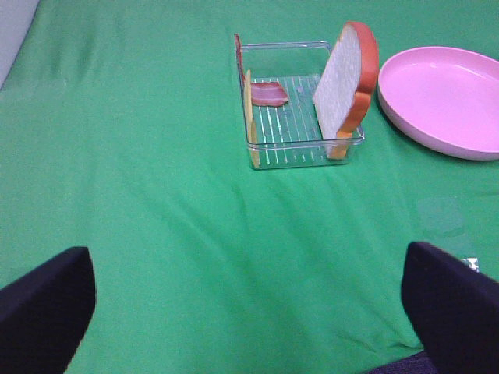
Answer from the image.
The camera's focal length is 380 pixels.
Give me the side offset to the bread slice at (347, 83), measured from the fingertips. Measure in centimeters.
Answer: right: 11.2
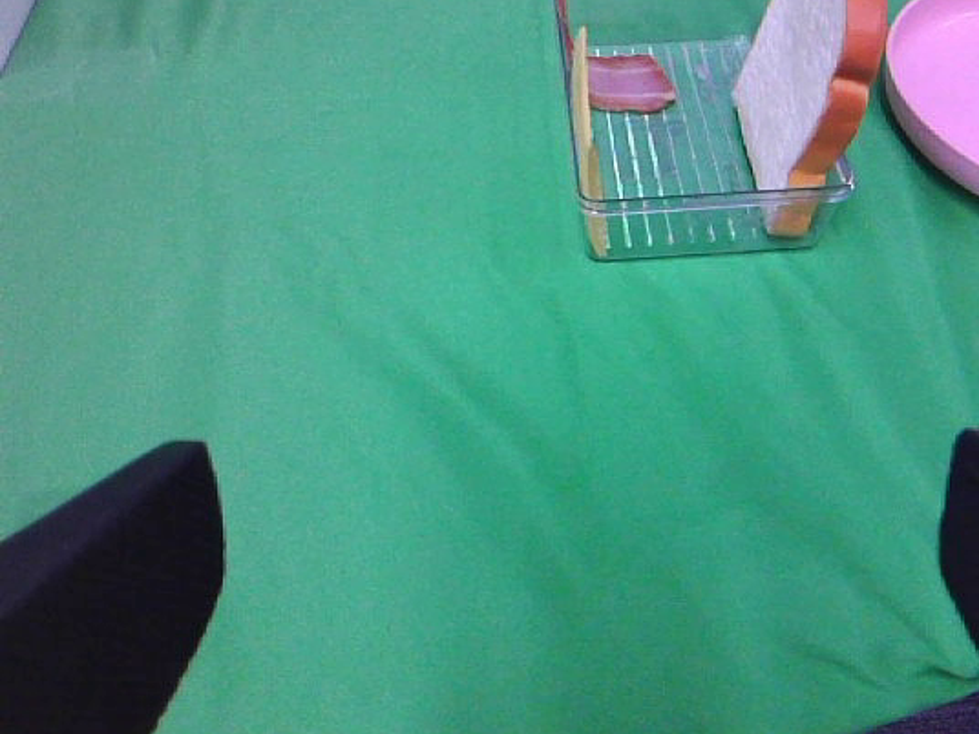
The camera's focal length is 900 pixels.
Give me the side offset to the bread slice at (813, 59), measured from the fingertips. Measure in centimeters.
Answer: right: 11.2
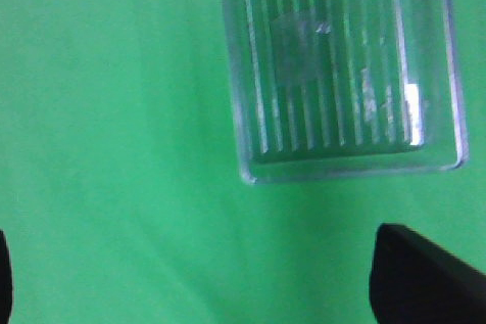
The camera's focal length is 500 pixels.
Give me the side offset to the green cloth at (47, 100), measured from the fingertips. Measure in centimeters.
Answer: left: 10.2
